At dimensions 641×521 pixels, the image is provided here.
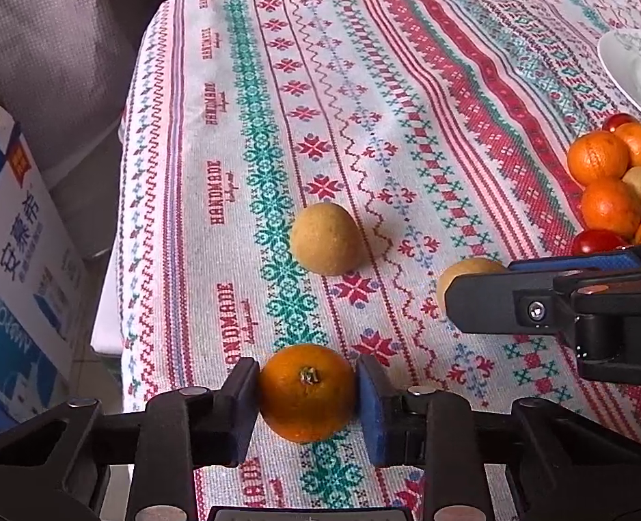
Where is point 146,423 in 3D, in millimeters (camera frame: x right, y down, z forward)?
(-32, 30, 88)

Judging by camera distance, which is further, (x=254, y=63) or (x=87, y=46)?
(x=87, y=46)

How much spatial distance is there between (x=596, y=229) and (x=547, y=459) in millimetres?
164

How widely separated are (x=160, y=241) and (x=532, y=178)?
17.7 cm

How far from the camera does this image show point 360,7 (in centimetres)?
35.4

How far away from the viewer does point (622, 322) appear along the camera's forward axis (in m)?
0.084

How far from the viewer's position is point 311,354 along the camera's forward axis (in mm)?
142

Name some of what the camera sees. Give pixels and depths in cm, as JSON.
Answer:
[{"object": "orange", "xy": [308, 394], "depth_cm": 13.5}, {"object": "tablecloth", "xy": [380, 103], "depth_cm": 27.5}]

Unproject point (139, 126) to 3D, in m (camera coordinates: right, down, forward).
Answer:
(-0.101, -0.075, 0.267)

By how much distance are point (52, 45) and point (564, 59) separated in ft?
1.498

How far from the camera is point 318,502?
0.470 feet

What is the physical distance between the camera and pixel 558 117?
0.894 ft

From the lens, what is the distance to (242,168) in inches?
9.37

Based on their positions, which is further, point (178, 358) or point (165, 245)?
point (165, 245)

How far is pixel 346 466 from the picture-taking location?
0.152 m

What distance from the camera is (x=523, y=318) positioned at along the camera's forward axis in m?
0.136

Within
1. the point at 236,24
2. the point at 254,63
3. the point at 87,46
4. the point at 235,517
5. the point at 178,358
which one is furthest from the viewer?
the point at 87,46

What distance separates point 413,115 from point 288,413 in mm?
185
